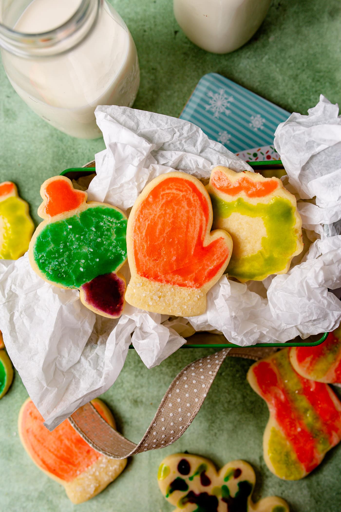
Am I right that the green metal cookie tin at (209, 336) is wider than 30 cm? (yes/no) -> No
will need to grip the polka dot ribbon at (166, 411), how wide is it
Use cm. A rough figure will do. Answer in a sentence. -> A grasp on the polka dot ribbon at (166, 411) requires a jaw opening of about 3 cm.
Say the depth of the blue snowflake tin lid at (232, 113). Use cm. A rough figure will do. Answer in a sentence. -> In camera coordinates, the blue snowflake tin lid at (232, 113) has a depth of 41 cm.
